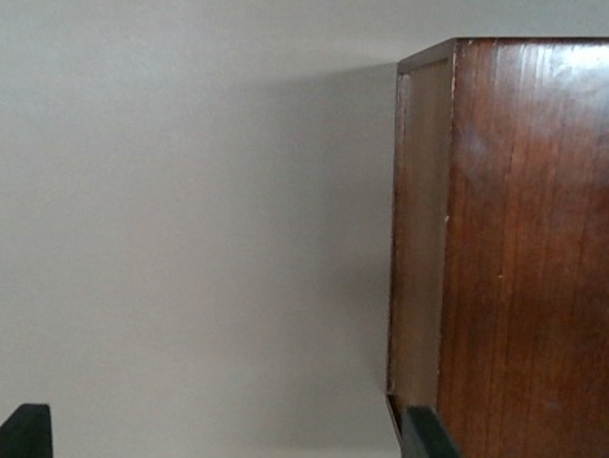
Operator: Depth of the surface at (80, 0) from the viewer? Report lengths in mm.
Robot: 559 millimeters
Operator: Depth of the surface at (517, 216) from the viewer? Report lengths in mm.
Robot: 391 millimeters
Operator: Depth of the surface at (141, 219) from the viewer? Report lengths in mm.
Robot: 602 millimeters
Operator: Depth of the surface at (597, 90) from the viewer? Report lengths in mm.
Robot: 376 millimeters
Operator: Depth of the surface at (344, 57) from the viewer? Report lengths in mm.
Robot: 574 millimeters
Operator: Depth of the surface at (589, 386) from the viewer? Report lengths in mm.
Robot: 414 millimeters
